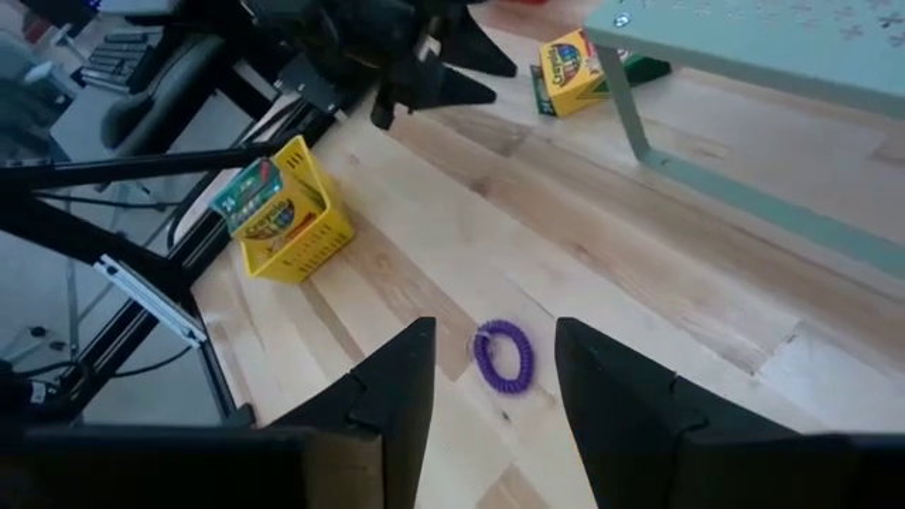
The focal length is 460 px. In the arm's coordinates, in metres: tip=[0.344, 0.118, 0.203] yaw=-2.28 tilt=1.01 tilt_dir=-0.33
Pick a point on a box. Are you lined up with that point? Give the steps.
Box: at (570, 79)
Going straight down, the gripper lands at: (660, 452)
Gap right in the picture ≈ -0.003 m
Gap up in the picture ≈ 0.299 m
Picture right, in the arm's axes = (cos(yaw), sin(yaw)) = (cos(-2.28), sin(-2.28)) = (-0.651, -0.759)
Picture up, in the arm's axes = (-sin(yaw), cos(yaw)) = (0.759, -0.651)
Move = gap right × picture right + gap up × picture up = -0.003 × (-0.651, -0.759) + 0.299 × (0.759, -0.651) = (0.229, -0.192) m
Goal = tip + move = (0.344, 0.118) + (0.229, -0.192) = (0.573, -0.074) m
Length of the move = √(0.229² + (-0.192)²) = 0.299 m
Lined up (within 0.02 m)? 0.299 ≥ 0.02, so no
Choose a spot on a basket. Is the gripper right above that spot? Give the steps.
Basket: at (287, 266)
Going straight down, the gripper lands at: (660, 452)
Gap right in the picture ≈ -0.315 m
Gap up in the picture ≈ 0.197 m
Picture right, in the arm's axes = (cos(yaw), sin(yaw)) = (cos(-2.28), sin(-2.28)) = (-0.651, -0.759)
Picture up, in the arm's axes = (-sin(yaw), cos(yaw)) = (0.759, -0.651)
Move = gap right × picture right + gap up × picture up = -0.315 × (-0.651, -0.759) + 0.197 × (0.759, -0.651) = (0.355, 0.111) m
Goal = tip + move = (0.344, 0.118) + (0.355, 0.111) = (0.699, 0.229) m
Length of the move = √(0.355² + 0.111²) = 0.372 m
Lined up (within 0.02 m)? 0.372 ≥ 0.02, so no
